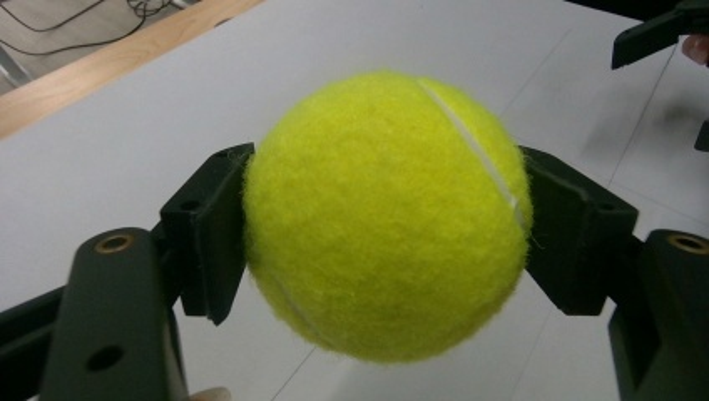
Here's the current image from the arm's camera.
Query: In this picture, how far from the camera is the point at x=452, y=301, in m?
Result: The point at x=452, y=301 sits 0.074m from the camera.
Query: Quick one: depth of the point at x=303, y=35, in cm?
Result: The point at x=303, y=35 lies at roughly 37.6cm from the camera.
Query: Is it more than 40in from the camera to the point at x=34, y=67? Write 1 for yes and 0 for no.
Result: 1
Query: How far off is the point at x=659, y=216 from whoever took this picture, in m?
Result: The estimated depth of the point at x=659, y=216 from the camera is 0.242m.
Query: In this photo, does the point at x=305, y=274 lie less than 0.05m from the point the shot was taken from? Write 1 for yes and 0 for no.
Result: 0
